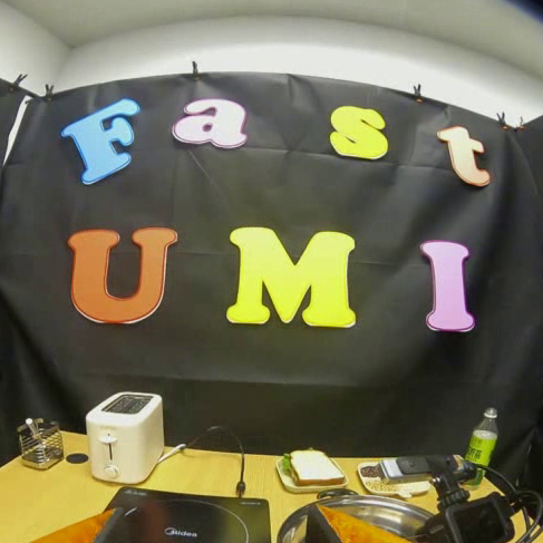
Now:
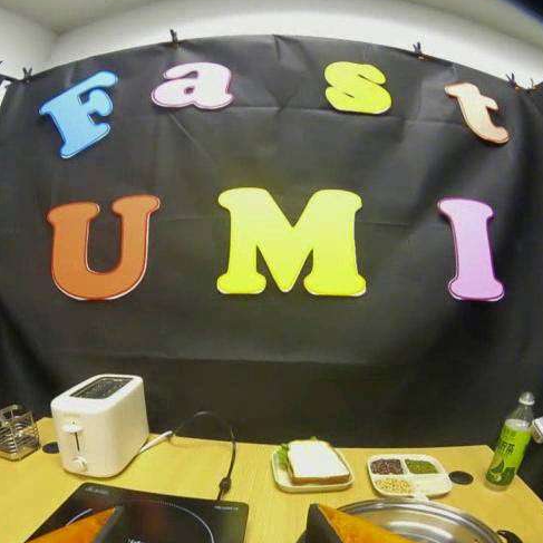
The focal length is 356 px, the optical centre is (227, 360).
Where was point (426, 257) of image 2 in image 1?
[408, 293]
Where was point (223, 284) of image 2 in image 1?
[232, 314]
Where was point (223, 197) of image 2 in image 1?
[234, 235]
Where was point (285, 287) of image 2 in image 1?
[286, 318]
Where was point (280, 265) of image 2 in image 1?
[282, 299]
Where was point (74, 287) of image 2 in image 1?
[93, 310]
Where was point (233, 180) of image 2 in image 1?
[244, 218]
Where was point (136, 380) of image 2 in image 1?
[156, 398]
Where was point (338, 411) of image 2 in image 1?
[330, 427]
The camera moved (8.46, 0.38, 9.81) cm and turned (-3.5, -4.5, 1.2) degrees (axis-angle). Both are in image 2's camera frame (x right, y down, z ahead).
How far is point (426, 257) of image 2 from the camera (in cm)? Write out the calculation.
In image 1: (408, 293)
Lens distortion: too large to triangulate
Estimated depth: about 67.4 cm
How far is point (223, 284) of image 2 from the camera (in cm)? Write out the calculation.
In image 1: (232, 314)
Lens distortion: too large to triangulate
Estimated depth: about 75.3 cm
